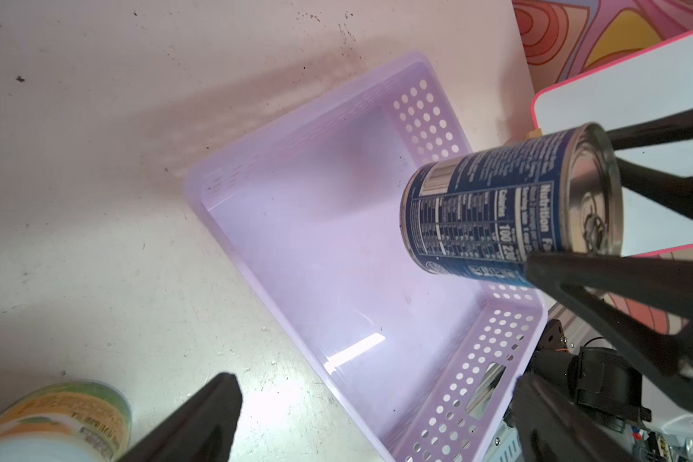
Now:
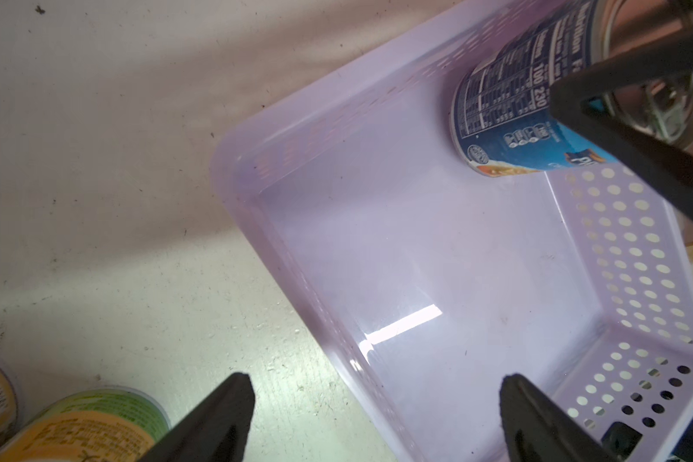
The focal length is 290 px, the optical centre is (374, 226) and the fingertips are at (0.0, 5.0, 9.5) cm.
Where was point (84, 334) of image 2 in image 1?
[52, 335]
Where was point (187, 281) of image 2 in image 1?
[146, 286]
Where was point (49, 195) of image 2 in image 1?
[26, 218]
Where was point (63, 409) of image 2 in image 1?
[37, 395]
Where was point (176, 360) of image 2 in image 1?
[136, 353]
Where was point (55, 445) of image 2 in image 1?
[47, 407]
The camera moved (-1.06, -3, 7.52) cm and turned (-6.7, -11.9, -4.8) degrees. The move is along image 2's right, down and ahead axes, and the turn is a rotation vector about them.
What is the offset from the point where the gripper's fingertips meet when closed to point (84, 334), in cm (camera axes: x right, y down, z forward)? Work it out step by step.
Same point in image 1: (52, 335)
Lens distortion: small
Corrected for the turn = (52, 335) rotated by (6.7, 11.9, 4.8) degrees = (164, 263)
Disparity in x = 164 - 84 = 80 px
Pixels from centre = 164 - 374 = -210 px
Depth = (focal length * move right - pixels from centre * move ahead) / disparity = (290 * (-1.06) - (-210) * 7.52) / 80 = (-307.4 - (-1579.2)) / 80 = 1271.8 / 80 = 15.9 cm
Right of the camera: about -16.0 cm
Down from the camera: about 5.6 cm
Offset = (right, down, depth) - fingertips = (-16.0, 5.6, 15.9) - (0.0, 5.0, 9.5) = (-16.0, 0.6, 6.4) cm
Between the fingers? no
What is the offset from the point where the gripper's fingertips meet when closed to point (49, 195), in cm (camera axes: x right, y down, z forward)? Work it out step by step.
Same point in image 1: (26, 218)
Lens distortion: small
Corrected for the turn = (26, 218) rotated by (6.7, 11.9, 4.8) degrees = (144, 166)
Disparity in x = 144 - 49 = 95 px
Pixels from centre = 144 - 374 = -230 px
Depth = (focal length * move right - pixels from centre * move ahead) / disparity = (290 * (-1.06) - (-230) * 7.52) / 95 = (-307.4 - (-1729.6)) / 95 = 1422.2 / 95 = 15.0 cm
Right of the camera = (x - centre x) * depth / focal length = (49 - 374) * 15.0 / 290 = -16.8 cm
Down from the camera = (y - centre y) * depth / focal length = (195 - 226) * 15.0 / 290 = -1.6 cm
Offset = (right, down, depth) - fingertips = (-16.8, -1.6, 15.0) - (0.0, 5.0, 9.5) = (-16.8, -6.6, 5.5) cm
Between the fingers? no
